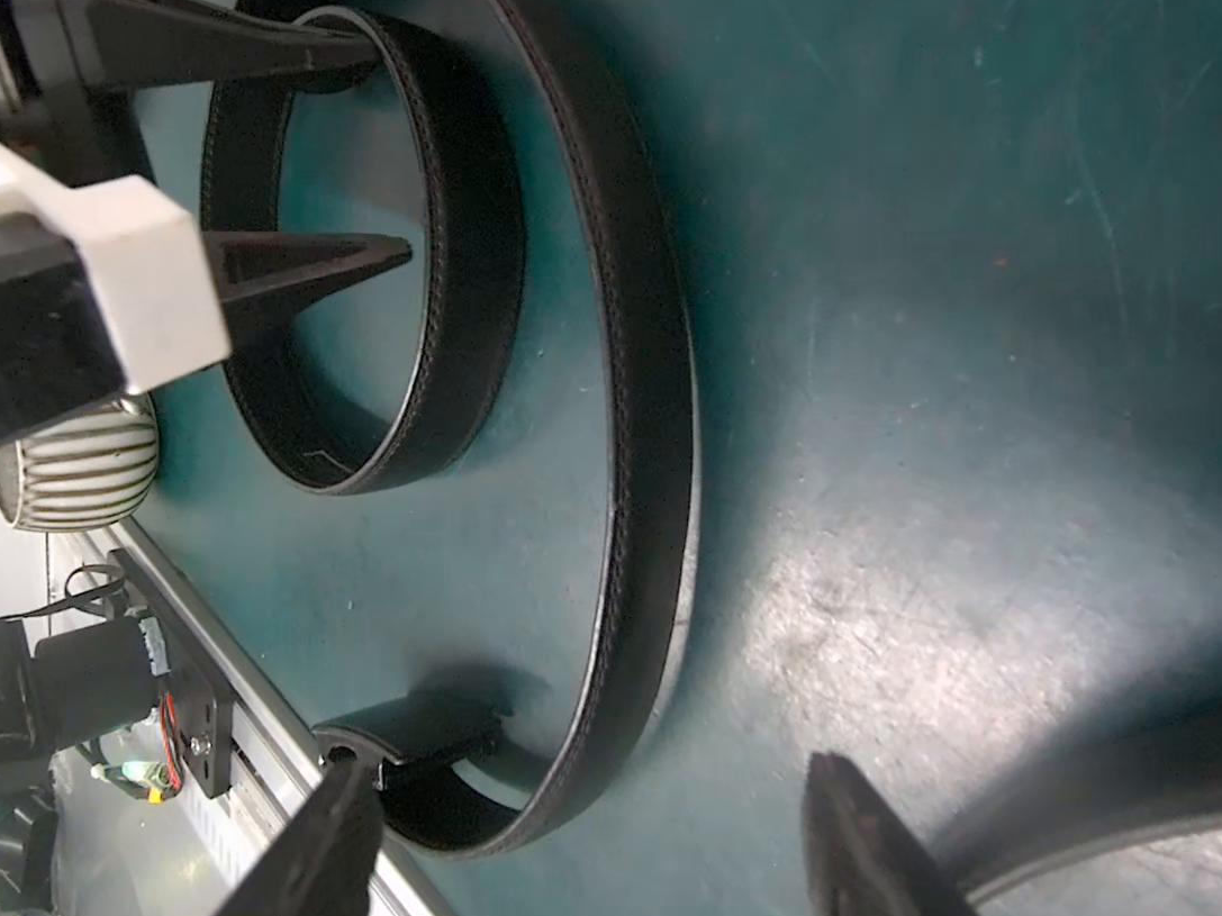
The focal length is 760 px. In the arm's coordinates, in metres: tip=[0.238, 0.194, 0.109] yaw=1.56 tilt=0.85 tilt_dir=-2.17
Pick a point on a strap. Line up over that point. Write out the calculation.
Strap: pixel (477, 245)
Going straight down, the gripper lands at: (880, 616)
Offset right in the picture ≈ -0.113 m
Offset up in the picture ≈ 0.086 m
Picture right, in the arm's axes = (cos(yaw), sin(yaw)) = (cos(1.56), sin(1.56)) = (0.011, 1.000)
Picture up, in the arm's axes = (-sin(yaw), cos(yaw)) = (-1.000, 0.011)
Move = offset right × picture right + offset up × picture up = -0.113 × (0.011, 1.000) + 0.086 × (-1.000, 0.011) = (-0.087, -0.112) m
Target = tip + move = (0.238, 0.194) + (-0.087, -0.112) = (0.151, 0.082) m
Length of the move = √((-0.087)² + (-0.112)²) = 0.142 m
Lined up before moving (within 0.02 m)? 0.142 ≥ 0.02, so no
